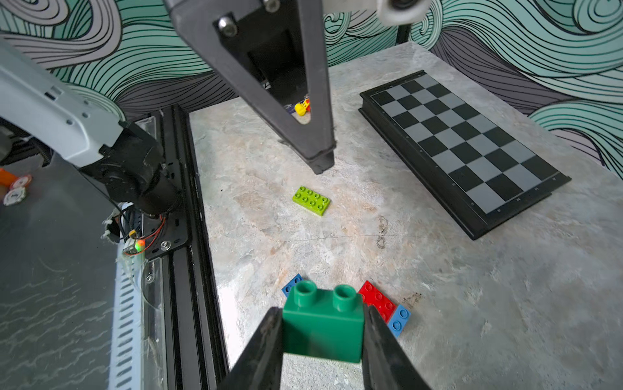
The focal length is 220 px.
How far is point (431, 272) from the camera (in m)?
0.319
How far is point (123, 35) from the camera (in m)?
0.475
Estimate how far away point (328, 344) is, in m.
0.086
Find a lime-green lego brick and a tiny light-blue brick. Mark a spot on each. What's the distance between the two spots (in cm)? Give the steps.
Lime-green lego brick: at (310, 199), depth ≈ 39.3 cm
Tiny light-blue brick: at (397, 322), depth ≈ 25.8 cm
Gap in the image plane ≈ 16.8 cm
Depth gap = 39.3 − 25.8 = 13.5 cm
Distance = √(gap in the image plane² + depth gap²) = √(16.8² + 13.5²) = 21.6 cm
